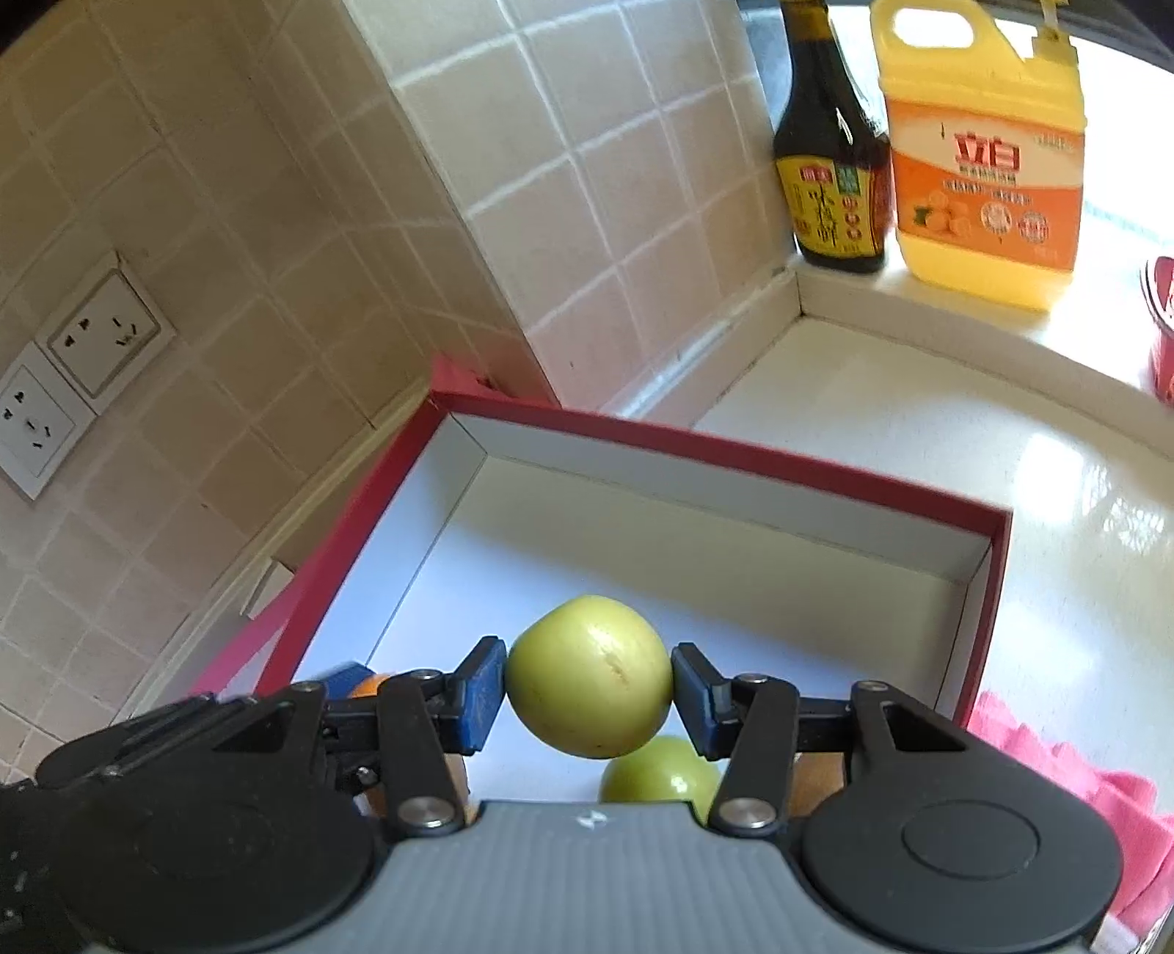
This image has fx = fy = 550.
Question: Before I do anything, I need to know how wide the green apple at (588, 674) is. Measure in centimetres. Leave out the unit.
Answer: 4

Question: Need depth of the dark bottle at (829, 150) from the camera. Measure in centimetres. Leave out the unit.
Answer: 30

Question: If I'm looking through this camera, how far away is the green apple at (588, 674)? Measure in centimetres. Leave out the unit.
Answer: 12

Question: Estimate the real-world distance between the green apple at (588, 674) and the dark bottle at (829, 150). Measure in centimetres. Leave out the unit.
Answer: 38

